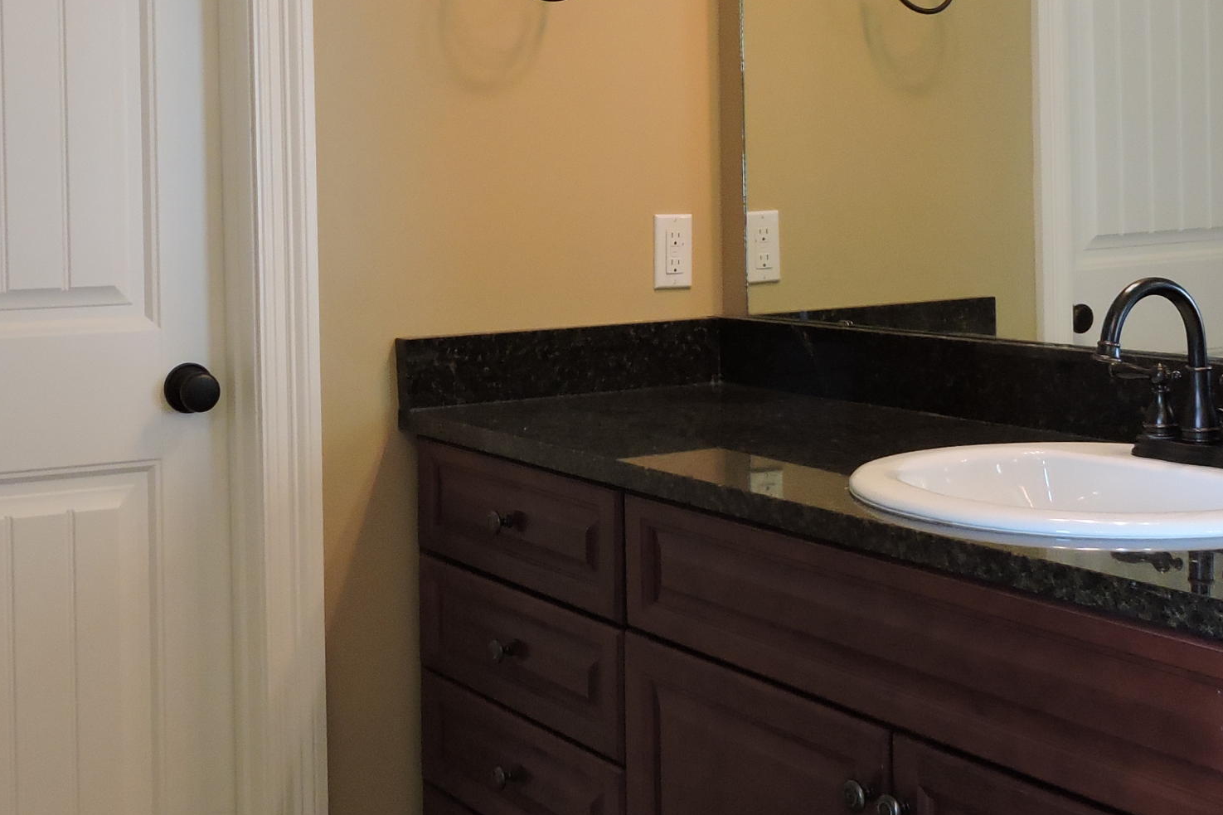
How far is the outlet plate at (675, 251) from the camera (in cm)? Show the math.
Endpoints: (673, 213), (673, 288)
Physical size ≈ 11.5 cm
Size in pixels = 288 − 213 = 75 px
Focal length ≈ 1720 px
Distance from the camera = focal length × physical size ÷ size in pixels = 1720 × 11.5 ÷ 75 = 263.7 cm
